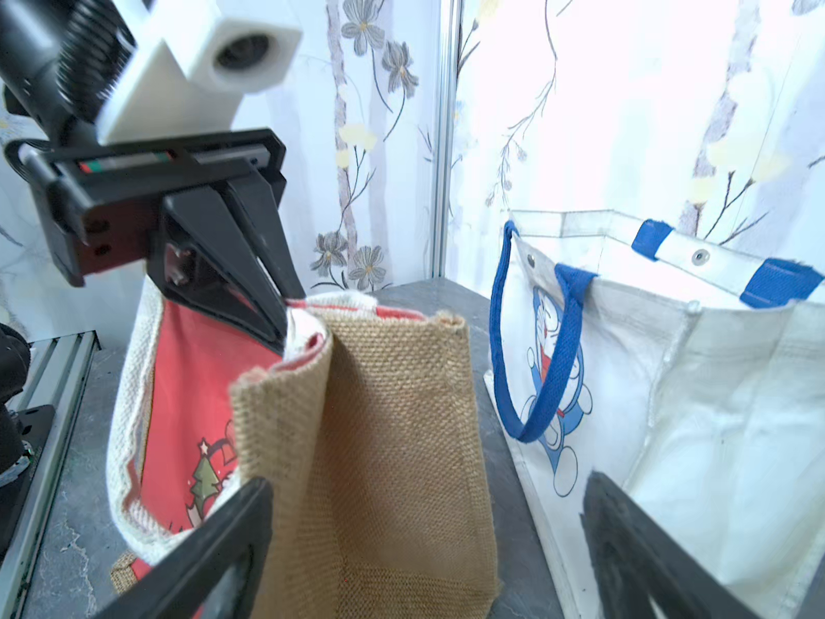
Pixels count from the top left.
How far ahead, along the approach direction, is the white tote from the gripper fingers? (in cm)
8.9 centimetres.
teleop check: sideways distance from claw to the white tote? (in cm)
Right by 17.0 centimetres.
